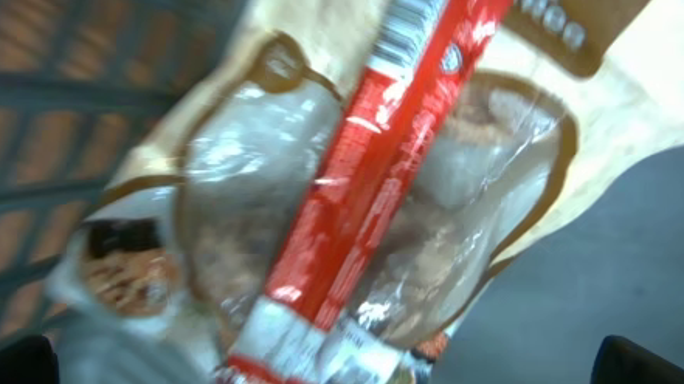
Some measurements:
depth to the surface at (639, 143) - 16.9 centimeters
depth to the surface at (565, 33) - 15.5 centimeters
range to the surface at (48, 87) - 12.9 centimeters
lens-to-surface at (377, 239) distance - 16.8 centimeters
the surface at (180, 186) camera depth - 19.1 centimeters
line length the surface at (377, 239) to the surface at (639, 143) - 9.1 centimeters
